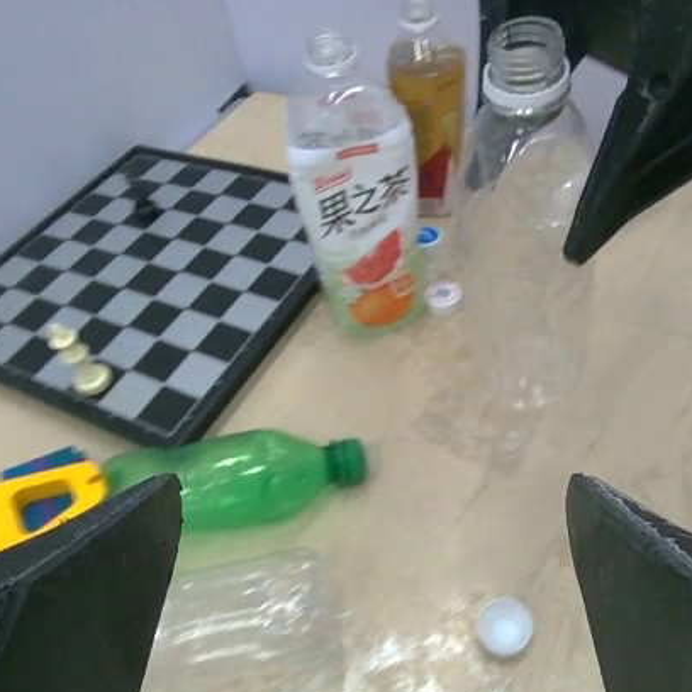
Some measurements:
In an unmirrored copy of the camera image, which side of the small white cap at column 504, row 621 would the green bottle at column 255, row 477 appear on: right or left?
left
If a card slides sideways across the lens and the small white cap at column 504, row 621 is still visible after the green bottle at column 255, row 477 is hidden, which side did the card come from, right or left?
left
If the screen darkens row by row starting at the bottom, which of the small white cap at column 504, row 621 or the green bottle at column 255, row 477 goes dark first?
the small white cap
